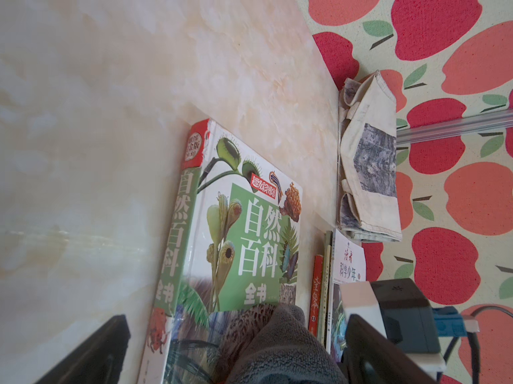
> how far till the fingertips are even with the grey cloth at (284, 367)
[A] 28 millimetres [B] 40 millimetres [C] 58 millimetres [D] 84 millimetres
A
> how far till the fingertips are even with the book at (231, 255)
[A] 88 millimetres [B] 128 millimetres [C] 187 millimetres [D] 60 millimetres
A
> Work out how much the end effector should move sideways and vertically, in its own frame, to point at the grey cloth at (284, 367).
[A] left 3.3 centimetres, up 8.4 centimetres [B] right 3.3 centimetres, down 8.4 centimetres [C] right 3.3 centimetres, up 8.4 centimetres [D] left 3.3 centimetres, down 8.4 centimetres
B
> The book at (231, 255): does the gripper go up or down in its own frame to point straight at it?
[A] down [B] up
A
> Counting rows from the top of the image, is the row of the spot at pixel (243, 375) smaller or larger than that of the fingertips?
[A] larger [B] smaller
A
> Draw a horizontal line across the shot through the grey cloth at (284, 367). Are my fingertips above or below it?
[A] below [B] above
B
